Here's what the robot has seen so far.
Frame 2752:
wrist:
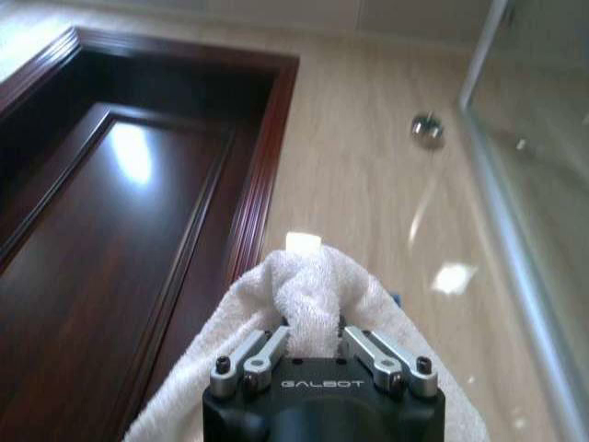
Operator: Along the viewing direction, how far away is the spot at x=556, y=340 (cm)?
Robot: 50.6 cm
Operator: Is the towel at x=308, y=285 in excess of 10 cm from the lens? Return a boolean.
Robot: true
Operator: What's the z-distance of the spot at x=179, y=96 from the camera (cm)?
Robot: 102.2 cm
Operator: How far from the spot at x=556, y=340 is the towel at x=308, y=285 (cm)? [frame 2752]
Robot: 53.1 cm
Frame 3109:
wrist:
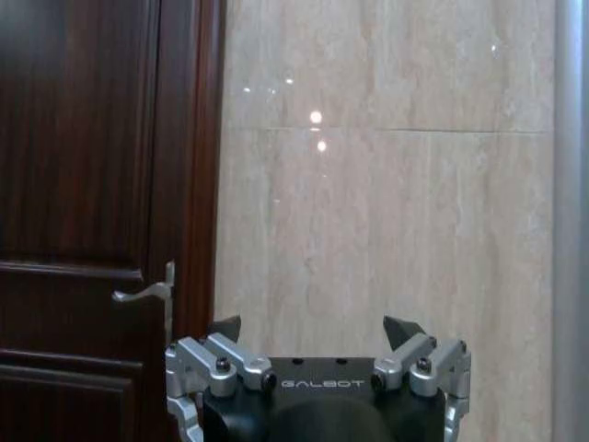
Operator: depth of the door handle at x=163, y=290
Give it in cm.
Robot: 54.9 cm
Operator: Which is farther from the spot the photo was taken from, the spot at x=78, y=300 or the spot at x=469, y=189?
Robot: the spot at x=78, y=300
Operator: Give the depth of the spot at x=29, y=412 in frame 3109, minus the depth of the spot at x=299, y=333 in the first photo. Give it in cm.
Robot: 42.0 cm
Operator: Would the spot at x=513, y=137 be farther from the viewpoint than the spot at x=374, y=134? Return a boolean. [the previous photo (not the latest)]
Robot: false
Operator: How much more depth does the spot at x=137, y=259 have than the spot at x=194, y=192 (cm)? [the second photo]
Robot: 12.3 cm
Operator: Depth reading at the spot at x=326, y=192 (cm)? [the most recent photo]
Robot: 46.7 cm
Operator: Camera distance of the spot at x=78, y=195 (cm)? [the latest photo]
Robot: 62.2 cm
